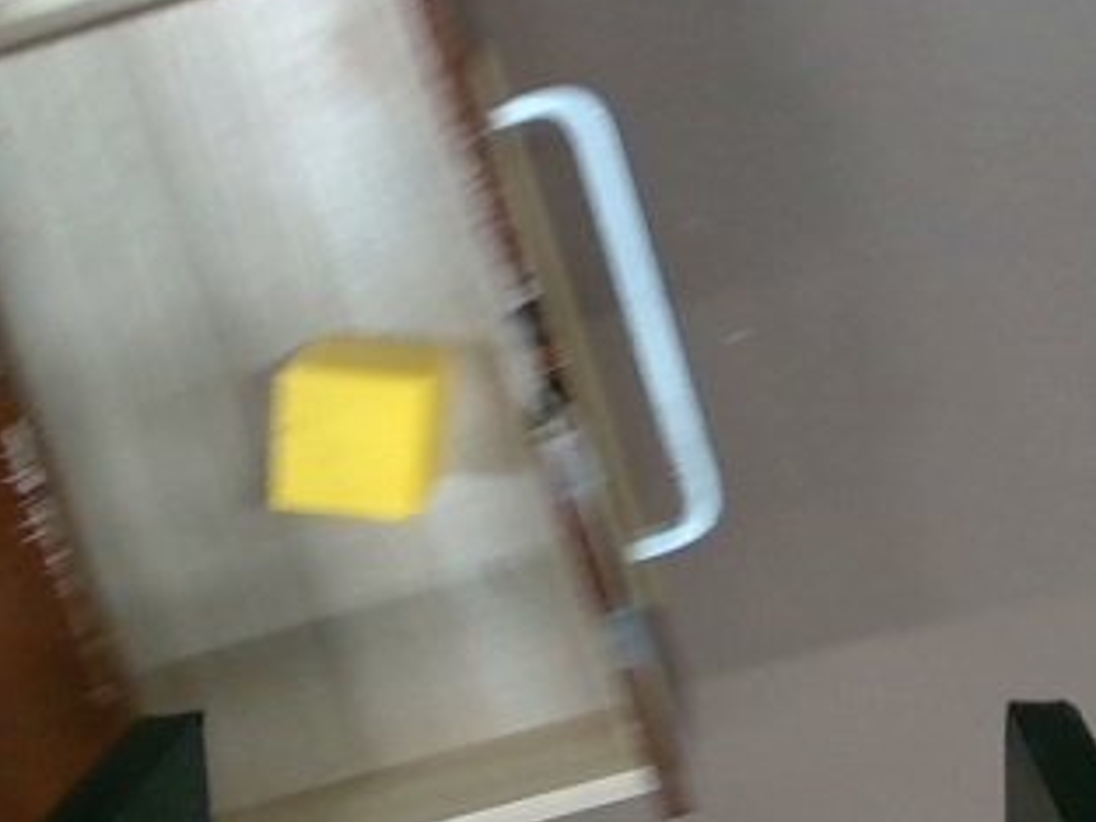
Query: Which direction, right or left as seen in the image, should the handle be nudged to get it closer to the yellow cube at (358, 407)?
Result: left
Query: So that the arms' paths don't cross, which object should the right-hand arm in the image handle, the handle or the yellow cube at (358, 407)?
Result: the handle
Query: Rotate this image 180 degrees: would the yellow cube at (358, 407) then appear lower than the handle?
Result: no
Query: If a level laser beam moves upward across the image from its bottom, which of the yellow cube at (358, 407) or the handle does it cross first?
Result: the yellow cube
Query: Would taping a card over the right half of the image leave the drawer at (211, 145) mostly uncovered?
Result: yes
